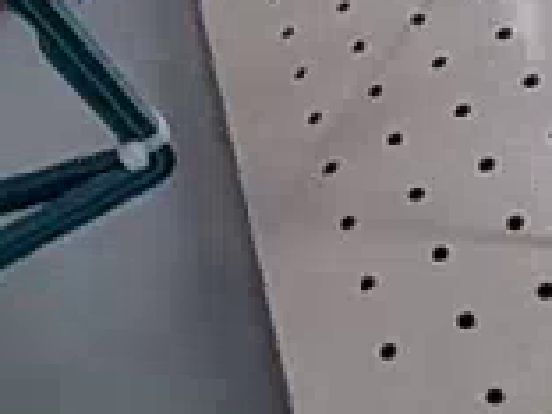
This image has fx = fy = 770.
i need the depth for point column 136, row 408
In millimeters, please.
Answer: 337 millimeters
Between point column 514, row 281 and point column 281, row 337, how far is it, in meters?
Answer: 0.088 meters
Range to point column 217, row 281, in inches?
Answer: 14.0 inches
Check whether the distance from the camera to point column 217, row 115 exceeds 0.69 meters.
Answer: no
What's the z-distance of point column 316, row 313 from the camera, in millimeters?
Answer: 284 millimeters
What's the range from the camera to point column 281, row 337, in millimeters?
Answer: 285 millimeters
